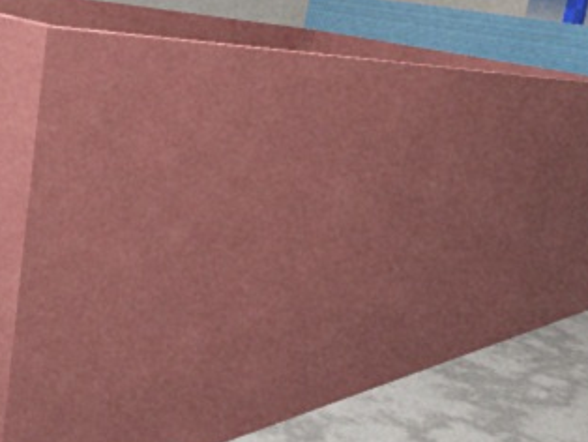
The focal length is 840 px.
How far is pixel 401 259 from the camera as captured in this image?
1.427ft

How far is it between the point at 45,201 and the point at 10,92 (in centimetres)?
3.7

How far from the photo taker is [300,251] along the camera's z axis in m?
0.370

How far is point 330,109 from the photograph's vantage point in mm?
357

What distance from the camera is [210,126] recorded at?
1.007 feet

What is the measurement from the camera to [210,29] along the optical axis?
0.812 metres

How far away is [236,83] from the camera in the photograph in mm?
311

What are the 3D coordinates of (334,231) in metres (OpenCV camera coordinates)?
(0.018, 0.004, 0.384)

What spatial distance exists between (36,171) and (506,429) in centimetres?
28.2

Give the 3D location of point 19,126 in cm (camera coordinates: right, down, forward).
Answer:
(-8.7, -3.0, 25.8)

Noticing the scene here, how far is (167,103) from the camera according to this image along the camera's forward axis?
0.288 m

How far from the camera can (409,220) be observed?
430 mm

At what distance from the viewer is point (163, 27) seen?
768 mm

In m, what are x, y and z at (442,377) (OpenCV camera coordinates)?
(0.082, 0.087, 0.482)
